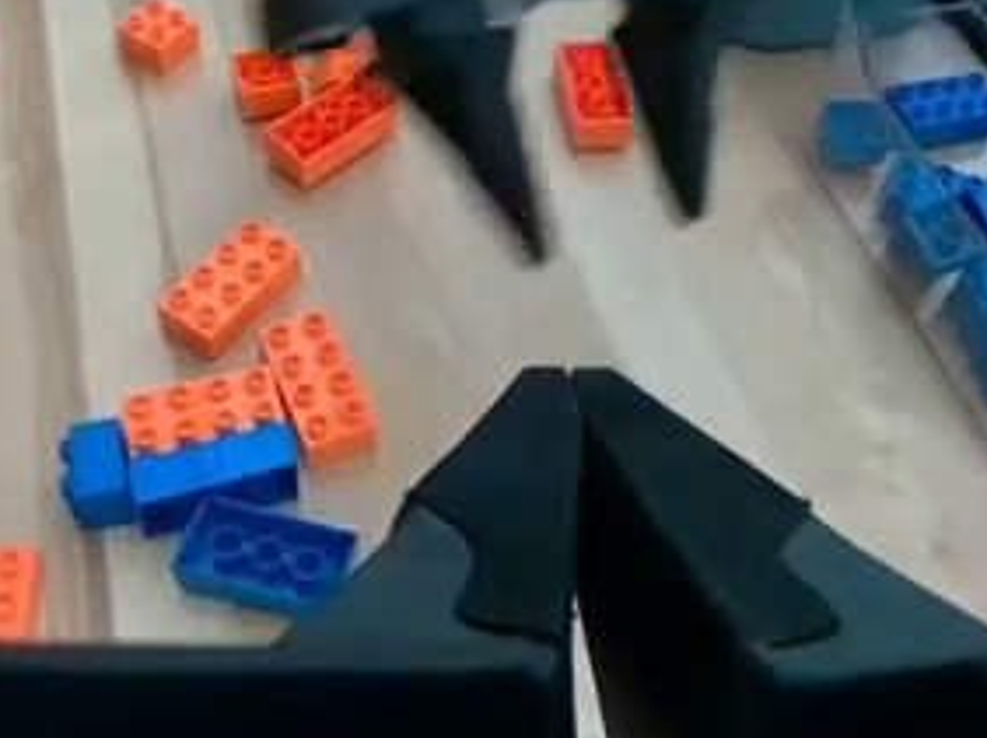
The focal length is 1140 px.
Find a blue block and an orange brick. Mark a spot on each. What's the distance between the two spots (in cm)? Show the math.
Blue block: at (260, 557), depth ~ 43.6 cm
Orange brick: at (306, 355), depth ~ 49.3 cm
Difference across the image ~ 7.1 cm
Depth difference = 49.3 - 43.6 = 5.7 cm
Distance = sqrt(difference across the image**2 + depth difference**2) = sqrt(7.1**2 + 5.7**2) = 9.1 cm
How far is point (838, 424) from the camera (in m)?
0.514
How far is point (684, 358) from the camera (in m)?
0.530
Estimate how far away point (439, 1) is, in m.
0.308
